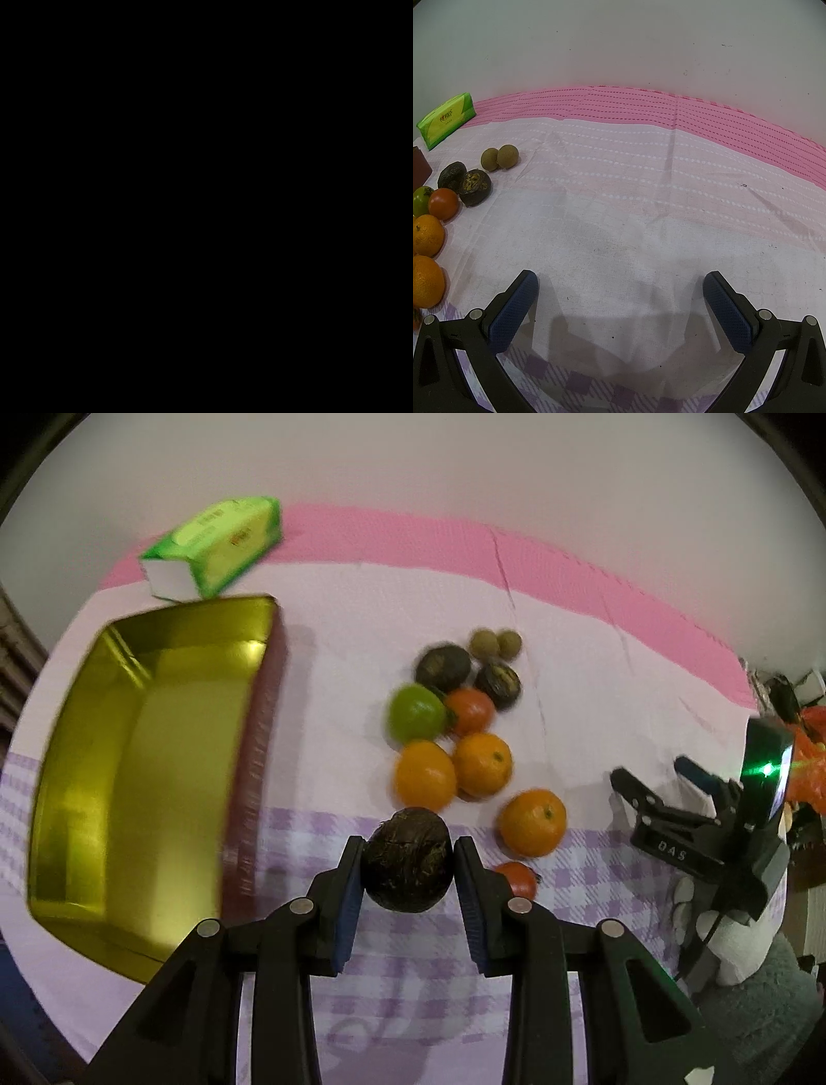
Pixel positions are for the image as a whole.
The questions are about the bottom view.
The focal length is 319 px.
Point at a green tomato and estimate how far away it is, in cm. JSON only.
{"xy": [418, 713], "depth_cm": 17.9}
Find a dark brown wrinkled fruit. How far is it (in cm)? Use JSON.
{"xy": [406, 858], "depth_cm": 10.5}
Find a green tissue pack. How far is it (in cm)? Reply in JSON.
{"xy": [220, 545], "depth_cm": 20.0}
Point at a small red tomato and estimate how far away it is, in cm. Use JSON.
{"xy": [518, 876], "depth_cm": 15.6}
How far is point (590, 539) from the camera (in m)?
0.321
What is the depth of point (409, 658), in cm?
23.2
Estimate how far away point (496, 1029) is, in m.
0.140
